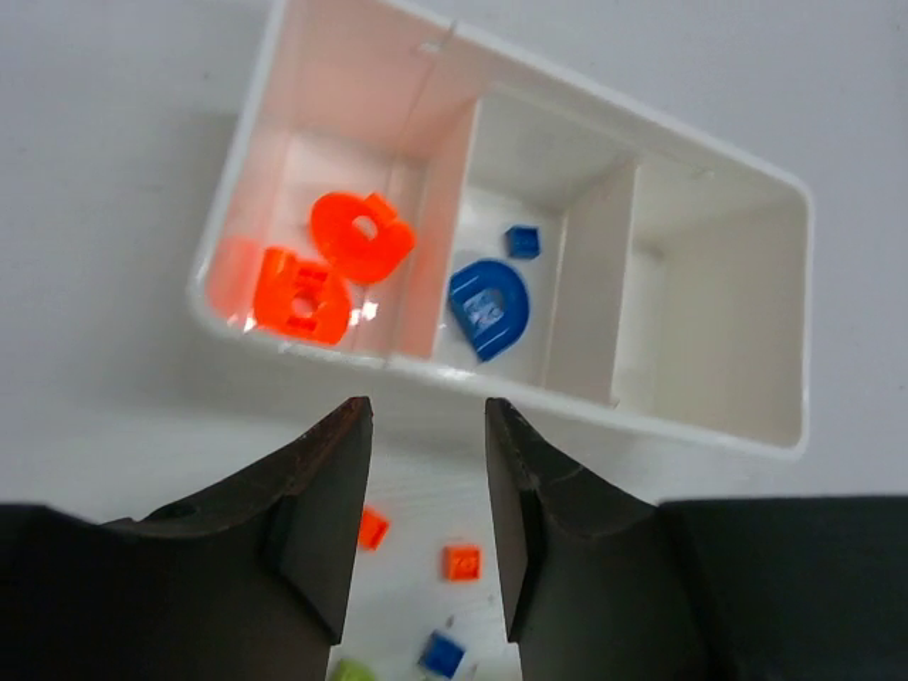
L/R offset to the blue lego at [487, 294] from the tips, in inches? Right: 0.9 in.
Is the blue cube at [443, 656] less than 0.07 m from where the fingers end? No.
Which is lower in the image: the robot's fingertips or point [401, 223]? The robot's fingertips.
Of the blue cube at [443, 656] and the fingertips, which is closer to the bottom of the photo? The blue cube at [443, 656].
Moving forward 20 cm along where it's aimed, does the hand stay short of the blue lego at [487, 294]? No.
